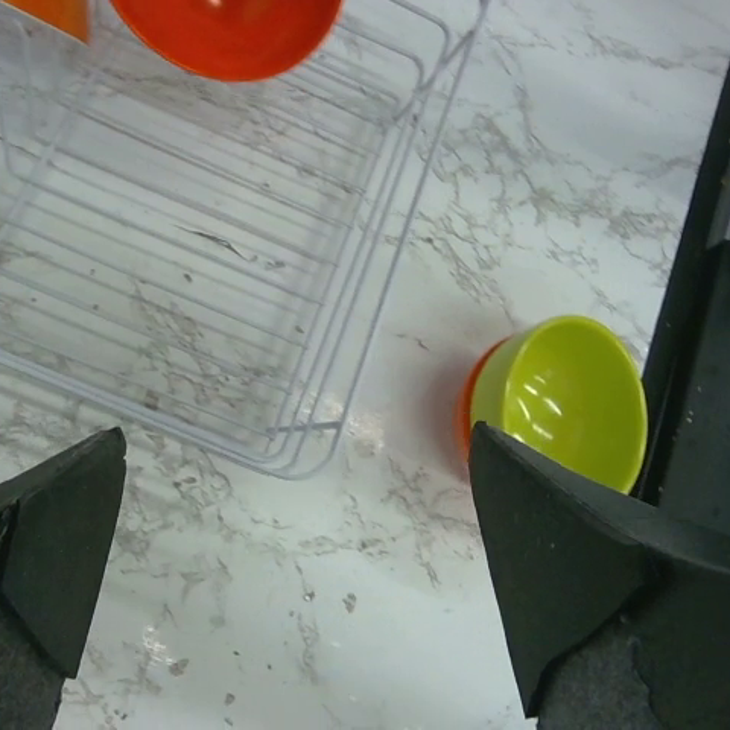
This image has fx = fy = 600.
**Question:** Which side edge of the frame is the orange bowl located at <221, 38> farthest from: right or left?
**Answer:** right

**Question:** Moving the rack located at <180, 262> away from the photo's centre by pushing: which side is the pusher on, left or right?
**Answer:** right

